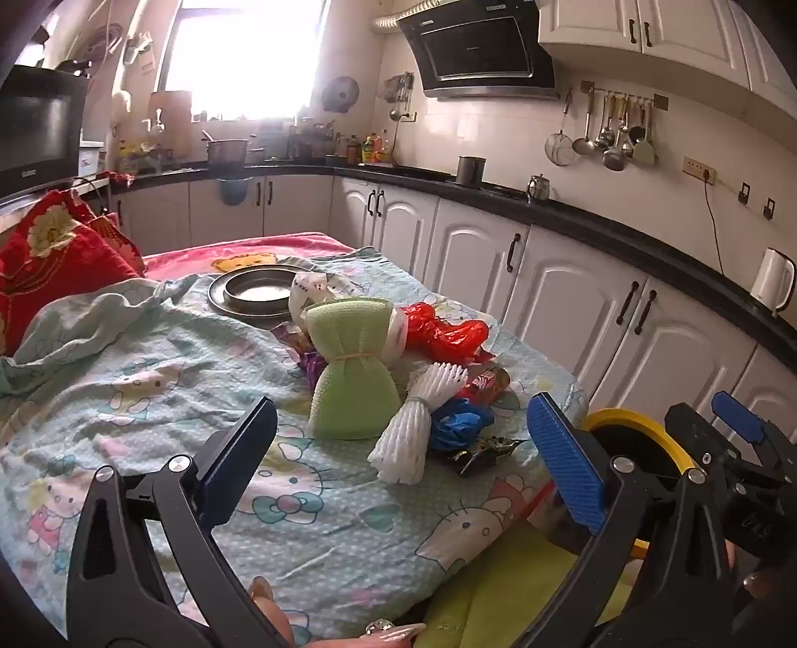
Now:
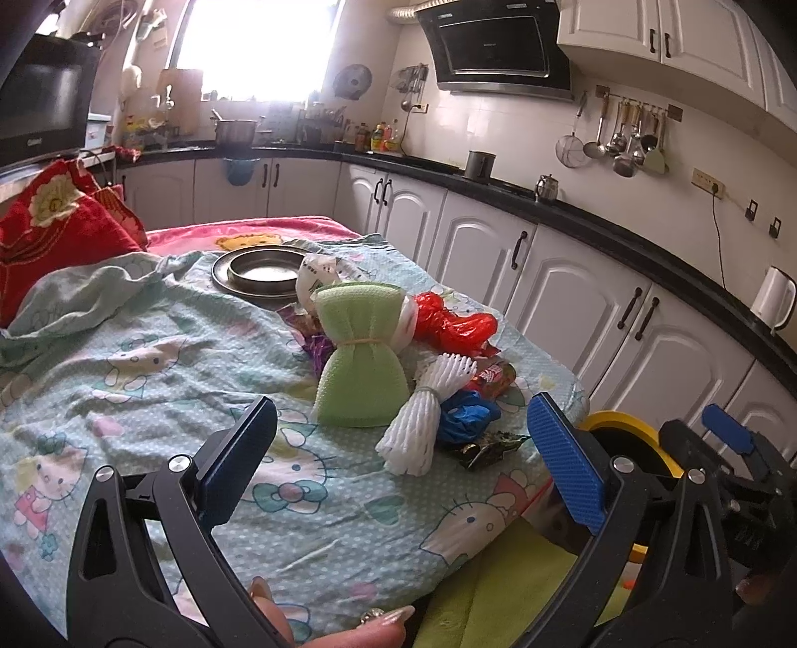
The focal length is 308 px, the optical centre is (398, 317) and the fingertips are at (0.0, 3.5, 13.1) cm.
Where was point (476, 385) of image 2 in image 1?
[469, 392]
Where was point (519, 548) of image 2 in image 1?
[521, 550]
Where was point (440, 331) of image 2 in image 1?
[432, 341]
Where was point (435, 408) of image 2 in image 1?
[425, 418]
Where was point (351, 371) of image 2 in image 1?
[343, 385]
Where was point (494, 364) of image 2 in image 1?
[487, 370]
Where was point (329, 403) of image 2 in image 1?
[323, 417]
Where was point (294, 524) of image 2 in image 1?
[292, 534]
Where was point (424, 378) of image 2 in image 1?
[414, 389]
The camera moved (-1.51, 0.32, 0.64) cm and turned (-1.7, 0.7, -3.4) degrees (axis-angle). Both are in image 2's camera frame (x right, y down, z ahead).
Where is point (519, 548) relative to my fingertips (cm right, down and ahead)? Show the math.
Match in image 1: (521, 550)
Lens distortion: too large to triangulate
Estimated depth ≈ 19.8 cm
Right of the camera ≈ 10.7 cm
Down from the camera ≈ 20.3 cm
From the fingertips = (right, down, depth) - fingertips = (10.7, 20.3, 19.8) - (0.0, 3.5, 13.1) = (10.7, 16.8, 6.7) cm
Between the fingers? no
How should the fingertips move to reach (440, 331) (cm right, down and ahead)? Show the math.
Match in image 1: (432, 341)
Lens distortion: small
Corrected for the turn = (432, 341) rotated by (1.7, -0.7, 3.4) degrees = (427, 334)
Disparity in x = 427 - 440 = -13 px
Pixels from centre = 427 - 398 = 29 px
Depth = (focal length · move right - pixels from centre · move ahead) / disparity = (308 · (-1.51) - 29 · 0.64) / (-13) = (-465.08 - 18.56) / (-13) = -483.64 / (-13) = 37.2 cm
Right of the camera = (x - centre x) · depth / focal length = (440 - 398) · 37.2 / 308 = 5.1 cm
Down from the camera = (y - centre y) · depth / focal length = (331 - 317) · 37.2 / 308 = 1.7 cm
From the fingertips = (right, down, depth) - fingertips = (5.1, 1.7, 37.2) - (0.0, 3.5, 13.1) = (5.1, -1.8, 24.1) cm
Between the fingers? no
